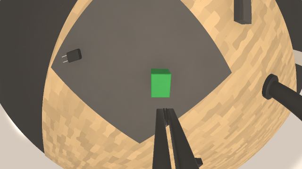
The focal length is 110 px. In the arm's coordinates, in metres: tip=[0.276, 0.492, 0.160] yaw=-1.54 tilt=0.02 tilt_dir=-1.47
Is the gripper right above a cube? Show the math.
Cube: pixel (199, 161)
Going straight down, the gripper lands at: (158, 82)
Error right in the image ≈ 0.172 m
Error up in the image ≈ -0.331 m
Image right, in the arm's axes = (cos(yaw), sin(yaw)) = (cos(-1.54), sin(-1.54)) = (0.031, -1.000)
Image up, in the arm's axes = (-sin(yaw), cos(yaw)) = (1.000, 0.031)
Move = error right * image right + error up * image up = 0.172 * (0.031, -1.000) + (-0.331) * (1.000, 0.031) = (-0.326, -0.182) m
Goal = tip + move = (0.276, 0.492) + (-0.326, -0.182) = (-0.050, 0.310) m
Length of the move = sqrt((-0.326)^2 + (-0.182)^2) = 0.373 m
Lined up (within 0.02 m)? 0.373 >= 0.02, so no
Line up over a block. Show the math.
Block: pixel (160, 82)
Going straight down, the gripper lands at: (158, 82)
Error right in the image ≈ 0.003 m
Error up in the image ≈ -0.001 m
Image right, in the arm's axes = (cos(yaw), sin(yaw)) = (cos(-1.54), sin(-1.54)) = (0.031, -1.000)
Image up, in the arm's axes = (-sin(yaw), cos(yaw)) = (1.000, 0.031)
Move = error right * image right + error up * image up = 0.003 * (0.031, -1.000) + (-0.001) * (1.000, 0.031) = (-0.001, -0.003) m
Goal = tip + move = (0.276, 0.492) + (-0.001, -0.003) = (0.275, 0.489) m
Length of the move = sqrt((-0.001)^2 + (-0.003)^2) = 0.003 m
Lined up before the move (within 0.02 m)? 0.003 < 0.02, so yes
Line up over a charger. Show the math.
Charger: pixel (73, 55)
Going straight down, the gripper lands at: (158, 82)
Error right in the image ≈ -0.174 m
Error up in the image ≈ 0.052 m
Image right, in the arm's axes = (cos(yaw), sin(yaw)) = (cos(-1.54), sin(-1.54)) = (0.031, -1.000)
Image up, in the arm's axes = (-sin(yaw), cos(yaw)) = (1.000, 0.031)
Move = error right * image right + error up * image up = -0.174 * (0.031, -1.000) + 0.052 * (1.000, 0.031) = (0.047, 0.176) m
Goal = tip + move = (0.276, 0.492) + (0.047, 0.176) = (0.323, 0.668) m
Length of the move = sqrt(0.047^2 + 0.176^2) = 0.182 m
Lined up before the move (within 0.02 m)? 0.182 >= 0.02, so no
